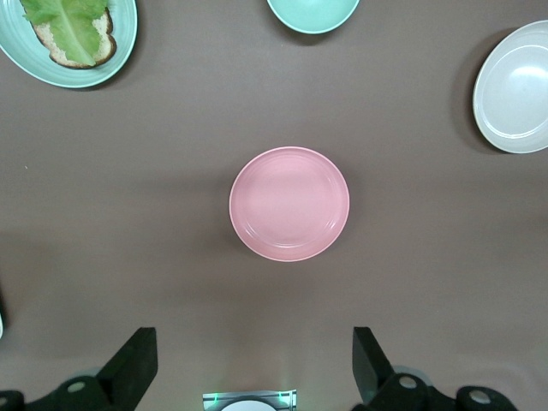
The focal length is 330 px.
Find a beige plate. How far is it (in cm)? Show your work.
Position in the image: (515, 86)
Opposite edges: (510, 33), (510, 152)
Apparent span = 152 - 33 = 119 px
True span ≈ 18.2 cm
Depth = focal length * true span / apparent span = 330 * 18.2 / 119 = 50.5 cm
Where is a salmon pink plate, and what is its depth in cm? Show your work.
Position in the image: (289, 203)
Opposite edges: (229, 204), (348, 204)
Apparent span = 348 - 229 = 119 px
True span ≈ 19.8 cm
Depth = focal length * true span / apparent span = 330 * 19.8 / 119 = 54.9 cm
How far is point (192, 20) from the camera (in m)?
0.477
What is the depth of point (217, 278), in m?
0.602
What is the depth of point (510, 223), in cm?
60.8
